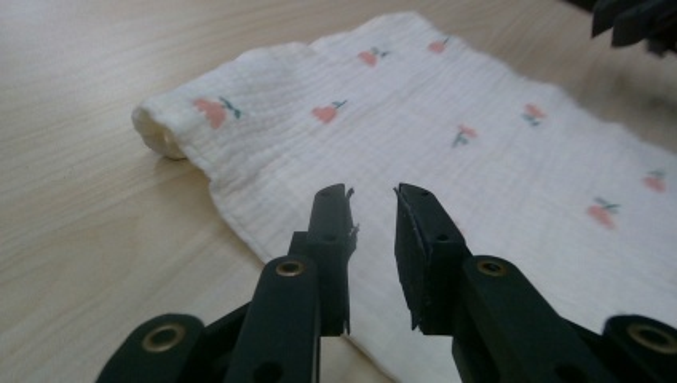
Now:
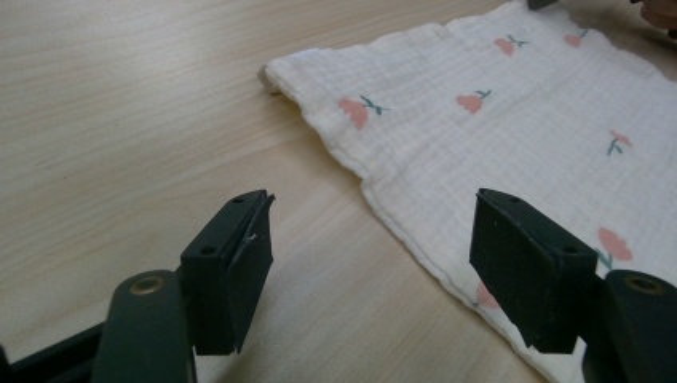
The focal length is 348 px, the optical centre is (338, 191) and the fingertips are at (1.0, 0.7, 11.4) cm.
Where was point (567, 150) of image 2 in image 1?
[415, 147]
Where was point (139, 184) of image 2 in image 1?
[49, 220]
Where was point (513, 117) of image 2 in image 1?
[367, 122]
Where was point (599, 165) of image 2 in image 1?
[443, 157]
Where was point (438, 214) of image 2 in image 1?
[282, 216]
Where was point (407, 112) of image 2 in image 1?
[265, 120]
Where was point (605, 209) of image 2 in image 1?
[444, 196]
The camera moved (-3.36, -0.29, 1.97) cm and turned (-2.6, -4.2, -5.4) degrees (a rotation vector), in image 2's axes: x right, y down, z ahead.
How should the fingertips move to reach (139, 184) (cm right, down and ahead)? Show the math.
Same point in image 1: (49, 220)
Lens distortion: small
Corrected for the turn = (49, 220) rotated by (2.6, 4.2, 5.4) degrees = (89, 178)
Disparity in x = 89 - 139 = -50 px
Pixels from centre = 89 - 338 = -249 px
Depth = (focal length × move right - pixels from centre × move ahead) / disparity = (348 × (-3.36) - (-249) × 1.97) / (-50) = (-1169.28 - (-490.53)) / (-50) = -678.75 / (-50) = 13.6 cm
Right of the camera = (x - centre x) × depth / focal length = (139 - 338) × 13.6 / 348 = -7.8 cm
Down from the camera = (y - centre y) × depth / focal length = (184 - 191) × 13.6 / 348 = -0.3 cm
Offset = (right, down, depth) - fingertips = (-7.8, -0.3, 13.6) - (1.0, 0.7, 11.4) = (-8.8, -1.0, 2.2) cm
Between the fingers? no
